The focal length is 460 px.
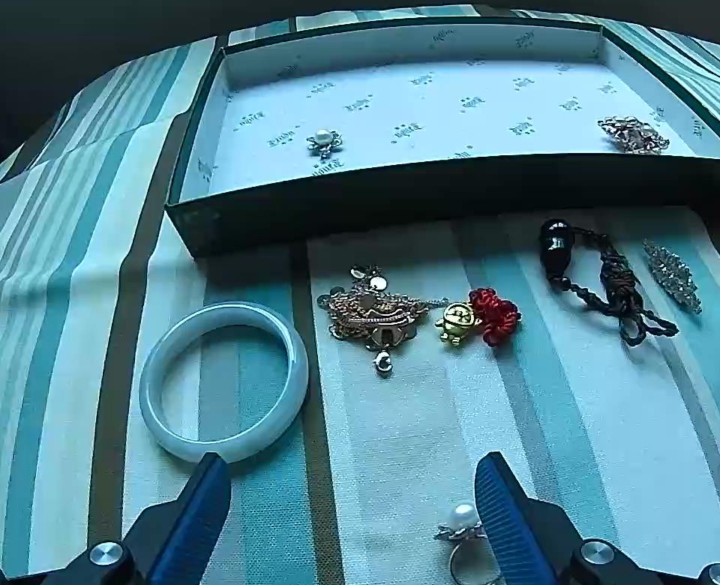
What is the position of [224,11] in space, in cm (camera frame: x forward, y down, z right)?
(64.9, -47.9, -22.1)

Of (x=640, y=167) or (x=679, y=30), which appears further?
(x=679, y=30)

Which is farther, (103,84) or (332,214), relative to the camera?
(103,84)

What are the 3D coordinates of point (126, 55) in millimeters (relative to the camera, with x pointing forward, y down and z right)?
(664, -433, -404)

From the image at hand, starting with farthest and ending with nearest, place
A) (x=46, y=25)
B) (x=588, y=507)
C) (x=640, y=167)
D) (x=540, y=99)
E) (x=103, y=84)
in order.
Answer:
(x=46, y=25) → (x=103, y=84) → (x=540, y=99) → (x=640, y=167) → (x=588, y=507)

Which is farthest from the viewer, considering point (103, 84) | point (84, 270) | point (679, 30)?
point (679, 30)

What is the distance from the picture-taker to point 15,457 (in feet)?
0.512

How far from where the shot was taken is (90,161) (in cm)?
30.2

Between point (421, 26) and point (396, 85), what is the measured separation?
6.9 centimetres

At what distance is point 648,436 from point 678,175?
0.144m

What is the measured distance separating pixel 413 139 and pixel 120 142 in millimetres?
222

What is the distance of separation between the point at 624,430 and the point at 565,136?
0.625 feet

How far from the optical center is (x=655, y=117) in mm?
279

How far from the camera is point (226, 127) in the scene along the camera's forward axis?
296mm

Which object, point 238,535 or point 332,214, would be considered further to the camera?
point 332,214

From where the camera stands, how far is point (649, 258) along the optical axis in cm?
19.5

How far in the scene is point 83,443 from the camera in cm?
16.0

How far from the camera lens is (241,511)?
0.140 metres

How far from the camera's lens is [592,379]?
0.524ft

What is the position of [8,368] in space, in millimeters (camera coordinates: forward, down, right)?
(188, 34, -184)

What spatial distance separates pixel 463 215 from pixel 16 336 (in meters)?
0.244

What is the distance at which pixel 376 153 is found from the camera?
0.840ft
